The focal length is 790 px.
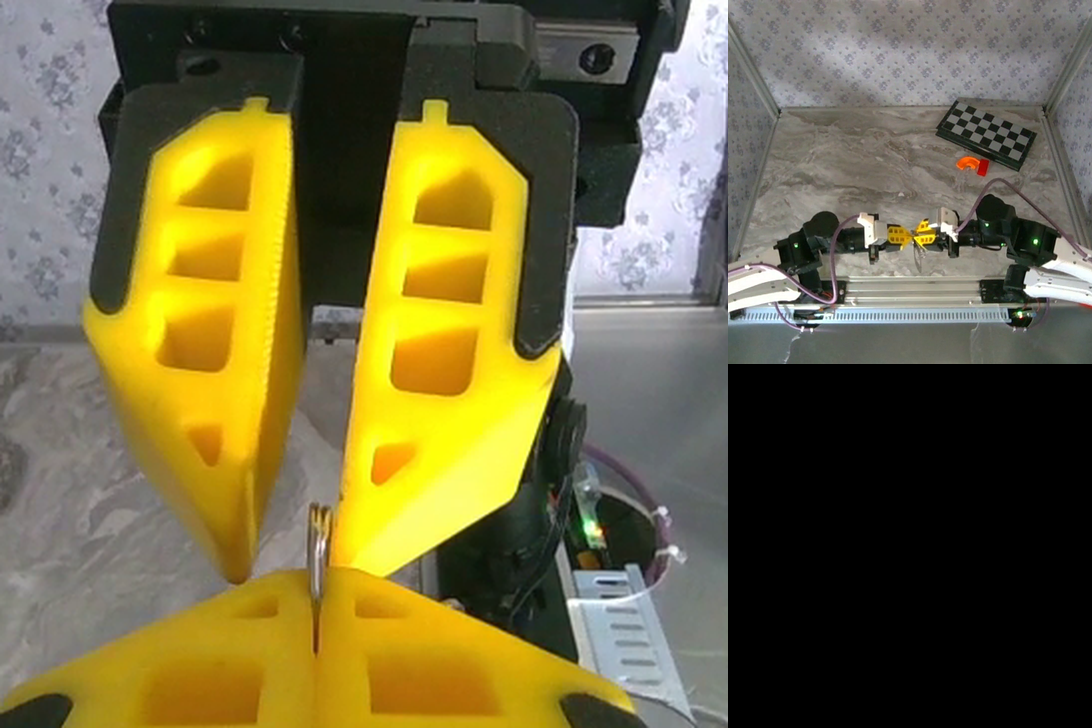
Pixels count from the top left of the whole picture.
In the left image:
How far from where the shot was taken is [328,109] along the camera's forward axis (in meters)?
0.13

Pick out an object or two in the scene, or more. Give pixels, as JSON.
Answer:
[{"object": "keyring", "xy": [315, 565]}]

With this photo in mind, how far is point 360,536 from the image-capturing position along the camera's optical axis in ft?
0.31

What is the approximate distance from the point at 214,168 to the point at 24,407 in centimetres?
58.5

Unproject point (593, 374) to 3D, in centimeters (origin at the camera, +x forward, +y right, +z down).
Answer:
(65.5, 18.5, 0.7)

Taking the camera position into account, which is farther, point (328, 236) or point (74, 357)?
point (74, 357)

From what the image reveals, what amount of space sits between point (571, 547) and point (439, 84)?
1.443 feet

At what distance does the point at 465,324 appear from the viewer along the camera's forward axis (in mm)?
102

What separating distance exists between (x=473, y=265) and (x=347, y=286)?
0.196 feet

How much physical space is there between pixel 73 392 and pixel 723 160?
595mm

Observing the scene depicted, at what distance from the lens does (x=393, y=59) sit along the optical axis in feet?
0.41

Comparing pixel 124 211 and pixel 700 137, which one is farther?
pixel 700 137

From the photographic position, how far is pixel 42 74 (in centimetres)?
66.3

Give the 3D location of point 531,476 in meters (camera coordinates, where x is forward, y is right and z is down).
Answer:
(0.433, 0.089, 0.060)

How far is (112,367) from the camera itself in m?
0.10

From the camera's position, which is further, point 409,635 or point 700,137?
point 700,137

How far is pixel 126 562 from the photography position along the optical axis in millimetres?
489

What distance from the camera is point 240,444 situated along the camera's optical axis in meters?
0.10
